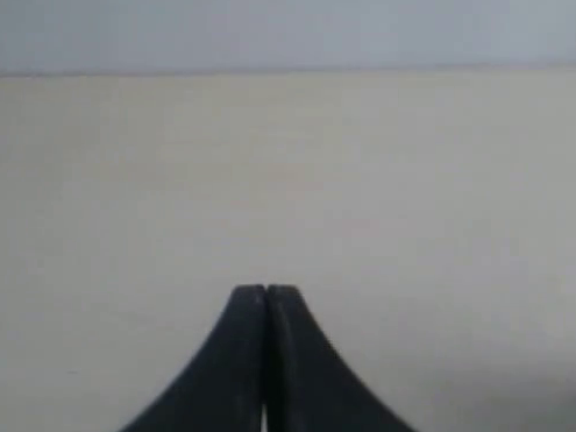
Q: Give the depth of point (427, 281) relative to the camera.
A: Approximately 50.0 cm.
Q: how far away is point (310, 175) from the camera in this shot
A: Approximately 56.2 cm.
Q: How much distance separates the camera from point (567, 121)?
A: Approximately 61.3 cm.
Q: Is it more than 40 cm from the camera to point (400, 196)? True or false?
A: True.
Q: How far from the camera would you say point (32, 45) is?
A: Approximately 57.4 cm.
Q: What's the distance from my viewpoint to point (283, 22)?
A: Approximately 56.6 cm.
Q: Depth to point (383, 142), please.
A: Approximately 59.0 cm.
